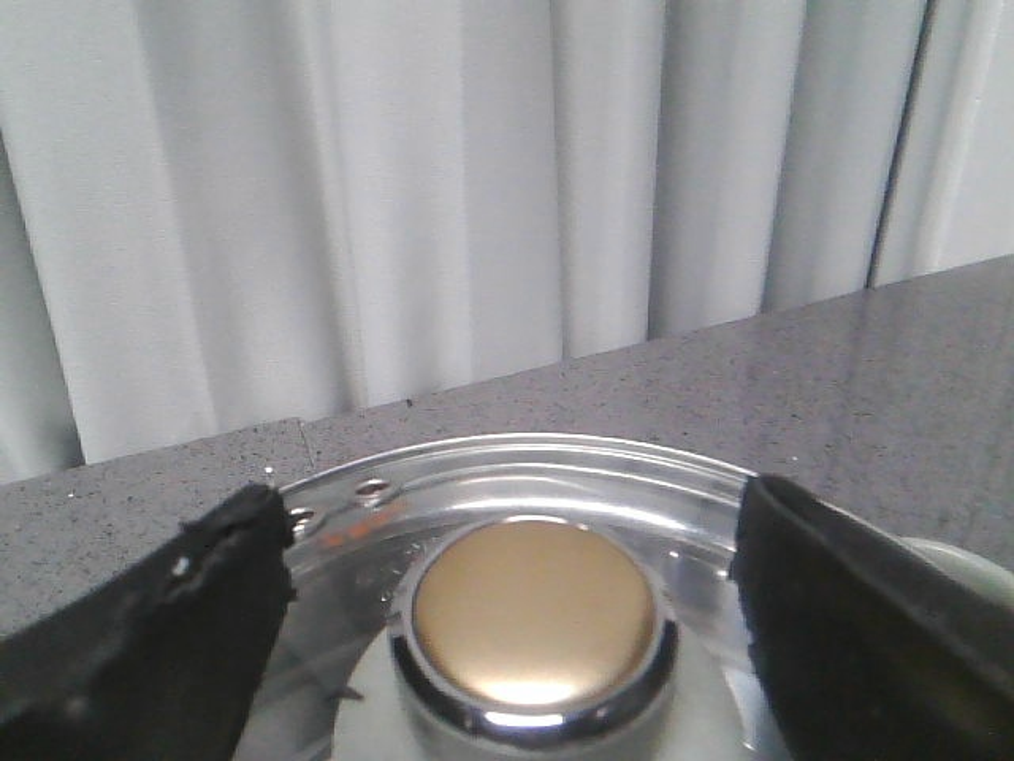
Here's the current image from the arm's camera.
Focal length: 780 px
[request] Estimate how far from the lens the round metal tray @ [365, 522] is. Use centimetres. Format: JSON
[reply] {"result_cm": 23.8}
